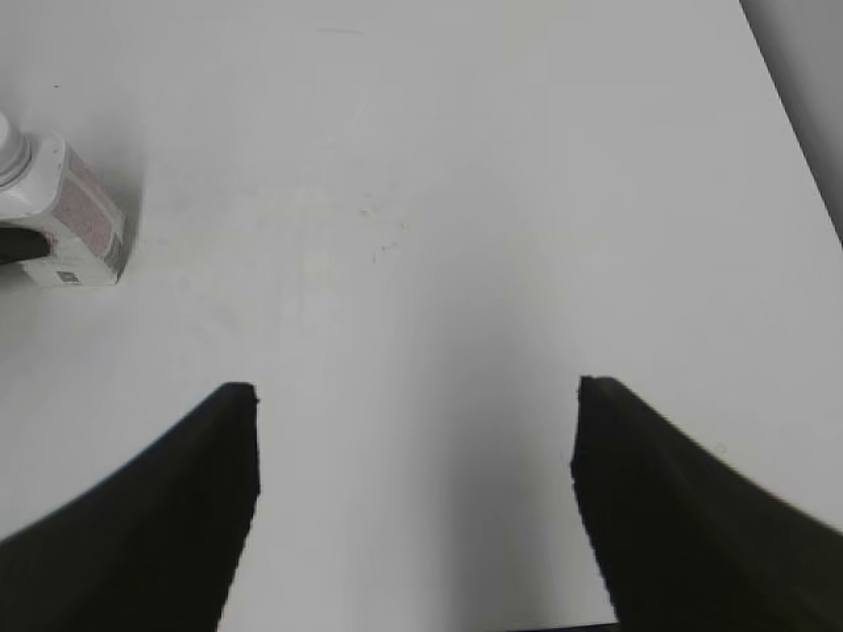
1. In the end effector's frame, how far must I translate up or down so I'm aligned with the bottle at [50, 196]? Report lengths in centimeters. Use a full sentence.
For the arm to point straight at the bottle at [50, 196], its up/down shift in the tool frame is 2.7cm down.
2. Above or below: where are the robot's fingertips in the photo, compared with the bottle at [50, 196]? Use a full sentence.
The robot's fingertips appear below the bottle at [50, 196] in the photo.
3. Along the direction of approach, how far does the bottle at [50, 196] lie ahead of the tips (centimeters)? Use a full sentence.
Moving straight along its axis, the tool tip reaches the level of the bottle at [50, 196] after 25.2cm.
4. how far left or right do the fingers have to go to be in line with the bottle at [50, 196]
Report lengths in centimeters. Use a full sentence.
Relative to the jaws, the side-to-side position of the bottle at [50, 196] is 19.6cm to the left.
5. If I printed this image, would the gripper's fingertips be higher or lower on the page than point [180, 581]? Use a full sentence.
In the image, the gripper's fingertips appear higher than point [180, 581].
